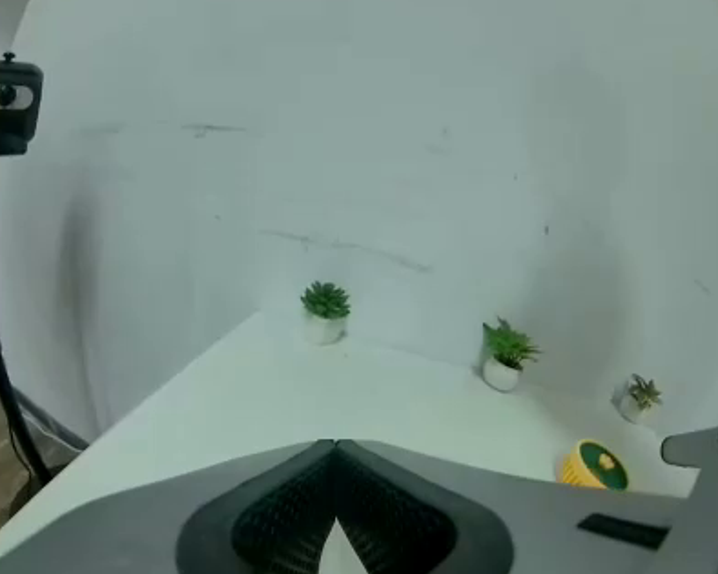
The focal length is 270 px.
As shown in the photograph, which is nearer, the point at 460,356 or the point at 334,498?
the point at 334,498

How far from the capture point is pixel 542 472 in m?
0.23

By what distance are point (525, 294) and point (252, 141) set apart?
483mm

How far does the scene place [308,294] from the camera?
0.36 metres

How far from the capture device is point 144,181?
392 mm

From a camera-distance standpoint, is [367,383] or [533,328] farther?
[533,328]

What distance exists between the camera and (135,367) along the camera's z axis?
468mm

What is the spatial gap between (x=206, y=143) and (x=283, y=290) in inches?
10.78

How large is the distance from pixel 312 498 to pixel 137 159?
57.7cm

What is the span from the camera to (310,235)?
0.40 metres

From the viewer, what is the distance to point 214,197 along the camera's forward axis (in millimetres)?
396

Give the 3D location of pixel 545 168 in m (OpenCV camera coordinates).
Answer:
(0.285, -0.181, 0.369)

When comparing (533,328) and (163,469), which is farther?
(533,328)

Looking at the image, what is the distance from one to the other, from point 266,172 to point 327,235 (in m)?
0.14

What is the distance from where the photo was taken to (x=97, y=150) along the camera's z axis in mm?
378

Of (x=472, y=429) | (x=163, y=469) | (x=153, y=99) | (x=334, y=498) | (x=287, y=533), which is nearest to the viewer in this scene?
(x=287, y=533)

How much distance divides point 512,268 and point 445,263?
10.8 centimetres

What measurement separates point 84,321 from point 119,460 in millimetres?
574

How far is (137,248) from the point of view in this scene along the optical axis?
416 mm

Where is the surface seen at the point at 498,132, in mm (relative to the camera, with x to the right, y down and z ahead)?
(207, -227, 363)

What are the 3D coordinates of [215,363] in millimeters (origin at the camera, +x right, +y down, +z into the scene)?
(-156, 83, 268)

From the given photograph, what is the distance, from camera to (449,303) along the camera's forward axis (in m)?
0.41

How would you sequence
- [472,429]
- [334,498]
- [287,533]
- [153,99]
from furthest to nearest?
[153,99] → [472,429] → [334,498] → [287,533]
